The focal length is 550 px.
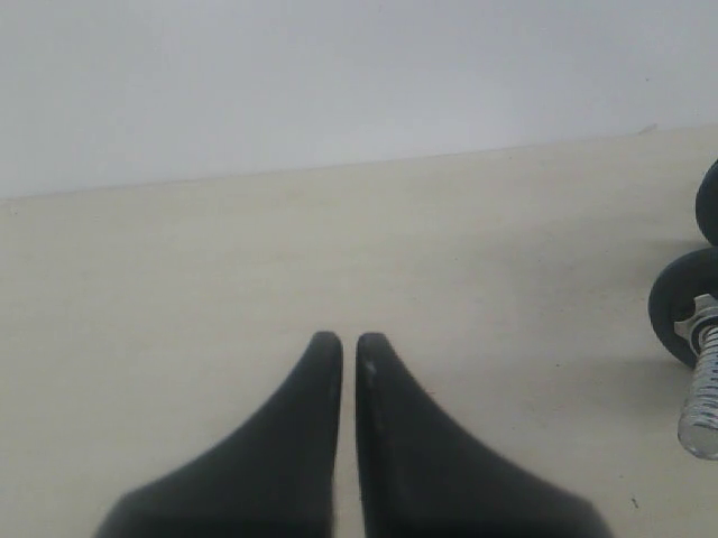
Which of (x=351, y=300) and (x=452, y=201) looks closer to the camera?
(x=351, y=300)

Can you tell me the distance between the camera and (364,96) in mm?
630

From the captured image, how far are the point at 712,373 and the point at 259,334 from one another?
0.290 metres

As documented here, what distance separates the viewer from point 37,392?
395 mm

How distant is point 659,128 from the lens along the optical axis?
0.674 meters

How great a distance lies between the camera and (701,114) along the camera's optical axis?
0.667 meters

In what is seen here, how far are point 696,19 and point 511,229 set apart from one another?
13.23 inches

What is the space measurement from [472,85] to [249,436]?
613 mm

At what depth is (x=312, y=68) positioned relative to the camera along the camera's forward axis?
1.997 ft

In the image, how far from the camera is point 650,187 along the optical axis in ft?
1.815

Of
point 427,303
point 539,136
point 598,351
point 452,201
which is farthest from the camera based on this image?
point 539,136

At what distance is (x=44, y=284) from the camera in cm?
51.3

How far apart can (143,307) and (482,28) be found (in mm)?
447

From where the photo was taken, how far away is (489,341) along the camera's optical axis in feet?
1.279

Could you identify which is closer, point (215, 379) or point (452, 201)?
point (215, 379)

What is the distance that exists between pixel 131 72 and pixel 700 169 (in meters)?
0.605

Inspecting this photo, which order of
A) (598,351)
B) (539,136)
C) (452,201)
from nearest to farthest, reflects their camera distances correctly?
(598,351), (452,201), (539,136)

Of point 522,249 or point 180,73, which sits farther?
point 180,73

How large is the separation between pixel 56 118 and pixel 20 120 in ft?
0.125

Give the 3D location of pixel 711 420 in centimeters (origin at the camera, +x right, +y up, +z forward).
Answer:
(15.9, -7.9, 24.9)

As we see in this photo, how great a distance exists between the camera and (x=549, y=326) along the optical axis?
0.397 m

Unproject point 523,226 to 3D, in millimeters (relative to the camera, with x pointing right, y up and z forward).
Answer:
(155, 16, 515)

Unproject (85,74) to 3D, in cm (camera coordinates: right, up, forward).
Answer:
(-28.9, 18.1, 59.5)
